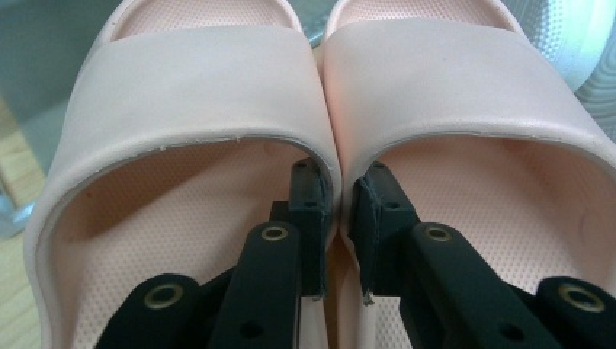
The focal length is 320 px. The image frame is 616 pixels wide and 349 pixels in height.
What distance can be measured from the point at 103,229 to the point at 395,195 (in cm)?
11.3

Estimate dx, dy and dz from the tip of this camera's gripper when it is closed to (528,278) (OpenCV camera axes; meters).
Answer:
(0.079, 0.035, 0.013)

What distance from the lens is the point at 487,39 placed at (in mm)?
128

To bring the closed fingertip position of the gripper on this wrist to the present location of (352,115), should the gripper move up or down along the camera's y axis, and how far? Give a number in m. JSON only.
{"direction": "up", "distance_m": 0.027}

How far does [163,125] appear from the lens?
8.4cm

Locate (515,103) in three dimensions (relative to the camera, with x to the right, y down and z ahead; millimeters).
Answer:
(62, -21, 93)

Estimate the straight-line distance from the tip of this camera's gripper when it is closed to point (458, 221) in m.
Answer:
0.071

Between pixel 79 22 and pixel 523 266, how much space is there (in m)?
0.365

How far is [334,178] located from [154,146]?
0.170 feet

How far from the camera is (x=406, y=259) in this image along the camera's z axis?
76 millimetres

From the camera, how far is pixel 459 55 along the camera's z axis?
11.6 centimetres

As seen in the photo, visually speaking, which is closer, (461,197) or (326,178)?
(326,178)

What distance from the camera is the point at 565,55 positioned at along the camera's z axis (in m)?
0.173

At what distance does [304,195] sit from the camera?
8.4 cm

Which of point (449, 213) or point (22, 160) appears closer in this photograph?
point (449, 213)

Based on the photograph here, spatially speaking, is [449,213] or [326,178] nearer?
[326,178]

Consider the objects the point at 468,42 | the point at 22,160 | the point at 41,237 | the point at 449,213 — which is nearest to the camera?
the point at 41,237

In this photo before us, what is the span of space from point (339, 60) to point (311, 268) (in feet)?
0.343

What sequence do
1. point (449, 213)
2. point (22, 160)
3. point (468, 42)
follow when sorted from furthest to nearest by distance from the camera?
point (22, 160)
point (449, 213)
point (468, 42)

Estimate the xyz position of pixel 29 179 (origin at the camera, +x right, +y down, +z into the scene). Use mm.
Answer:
(-190, 4, 214)

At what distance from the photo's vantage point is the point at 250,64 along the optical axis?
0.355 feet

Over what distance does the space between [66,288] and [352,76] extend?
126 millimetres

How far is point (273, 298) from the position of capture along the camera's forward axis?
5.4 centimetres

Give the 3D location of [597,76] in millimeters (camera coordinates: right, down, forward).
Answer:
(181, -61, 194)

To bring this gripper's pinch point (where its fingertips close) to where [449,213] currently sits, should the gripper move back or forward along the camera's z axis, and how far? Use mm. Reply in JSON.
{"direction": "forward", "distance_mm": 38}

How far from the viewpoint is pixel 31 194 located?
0.209 m
